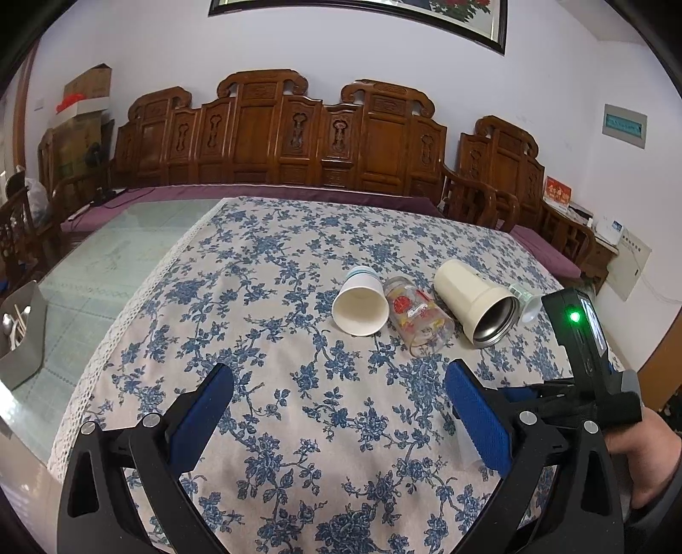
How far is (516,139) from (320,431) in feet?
6.027

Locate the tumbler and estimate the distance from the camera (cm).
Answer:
[478,303], 30.9 cm

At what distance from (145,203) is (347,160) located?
3.254ft

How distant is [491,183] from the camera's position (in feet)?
4.274

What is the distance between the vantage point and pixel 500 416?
6.8cm

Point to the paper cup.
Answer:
(360,305)

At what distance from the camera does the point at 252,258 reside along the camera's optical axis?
1.492 ft

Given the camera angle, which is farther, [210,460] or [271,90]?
[271,90]

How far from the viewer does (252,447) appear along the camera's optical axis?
19.9 centimetres

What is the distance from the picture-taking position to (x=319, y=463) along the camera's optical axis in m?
0.197

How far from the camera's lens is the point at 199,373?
251 millimetres

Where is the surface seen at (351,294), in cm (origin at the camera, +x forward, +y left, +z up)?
(31.1, -1.3, -0.5)

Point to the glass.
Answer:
[420,315]

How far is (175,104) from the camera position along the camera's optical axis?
1049 millimetres

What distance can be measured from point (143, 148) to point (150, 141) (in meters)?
0.070

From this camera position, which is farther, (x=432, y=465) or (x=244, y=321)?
(x=244, y=321)

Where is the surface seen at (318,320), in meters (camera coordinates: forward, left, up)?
(0.348, 0.029, -0.041)

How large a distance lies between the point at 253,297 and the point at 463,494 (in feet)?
1.192

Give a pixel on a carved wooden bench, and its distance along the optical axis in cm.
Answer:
(277, 141), 120.3 cm

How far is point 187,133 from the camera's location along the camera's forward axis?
1.129 metres

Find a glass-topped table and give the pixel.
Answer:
(107, 264)

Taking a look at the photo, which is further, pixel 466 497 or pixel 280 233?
pixel 280 233
